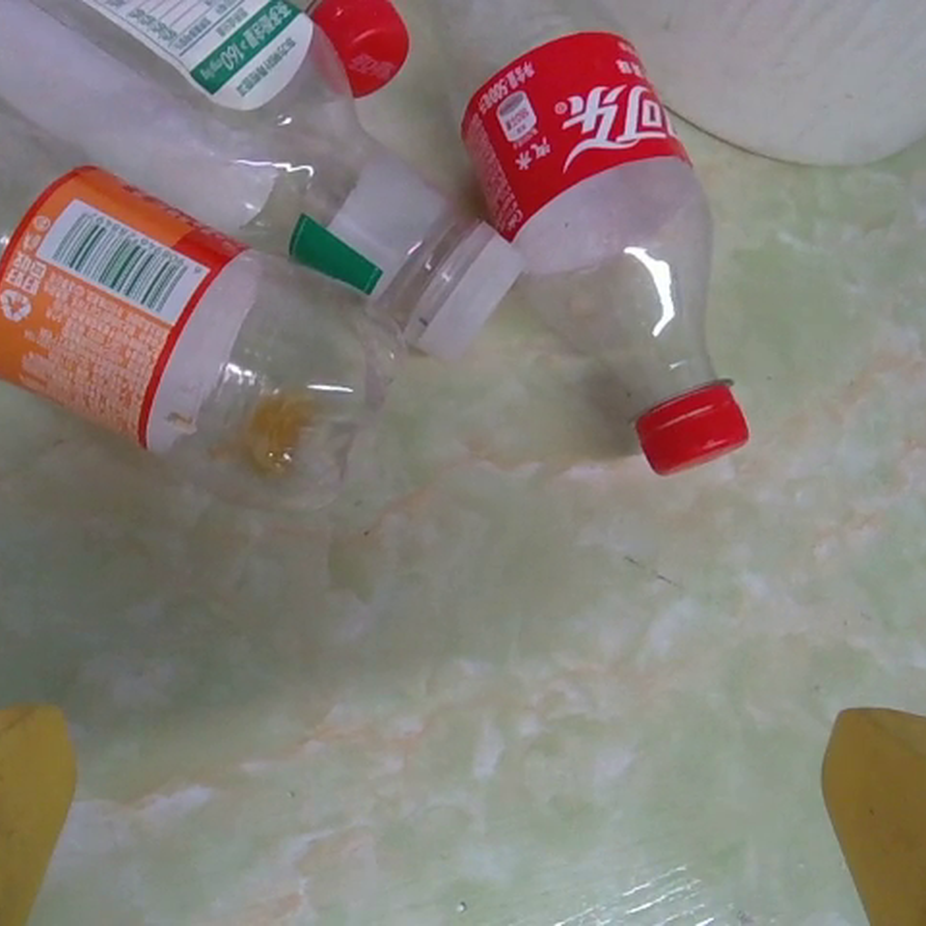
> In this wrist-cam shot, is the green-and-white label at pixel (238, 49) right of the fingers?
no
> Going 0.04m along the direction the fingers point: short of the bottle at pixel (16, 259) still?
yes
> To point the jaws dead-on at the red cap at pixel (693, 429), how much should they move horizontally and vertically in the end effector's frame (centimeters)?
right by 6.9, then down by 2.4
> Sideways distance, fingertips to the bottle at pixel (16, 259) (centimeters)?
left by 9.3
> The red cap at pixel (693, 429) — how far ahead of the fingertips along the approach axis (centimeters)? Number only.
12.4
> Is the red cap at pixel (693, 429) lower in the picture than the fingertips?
no
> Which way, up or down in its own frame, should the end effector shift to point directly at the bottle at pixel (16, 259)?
up
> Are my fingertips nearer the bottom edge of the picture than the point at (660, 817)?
no
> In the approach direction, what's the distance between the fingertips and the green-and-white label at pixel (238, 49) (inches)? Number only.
6.0
